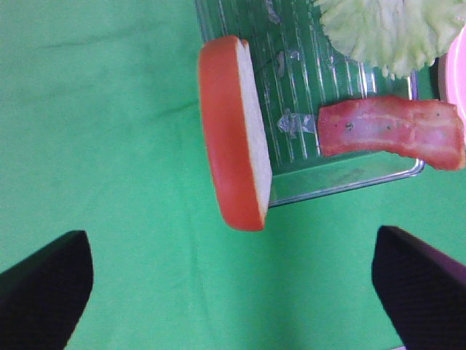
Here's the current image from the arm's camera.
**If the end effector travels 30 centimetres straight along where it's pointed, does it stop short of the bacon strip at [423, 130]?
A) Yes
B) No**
B

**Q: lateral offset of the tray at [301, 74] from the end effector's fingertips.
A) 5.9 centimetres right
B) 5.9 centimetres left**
A

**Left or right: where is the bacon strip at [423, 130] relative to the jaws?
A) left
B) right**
B

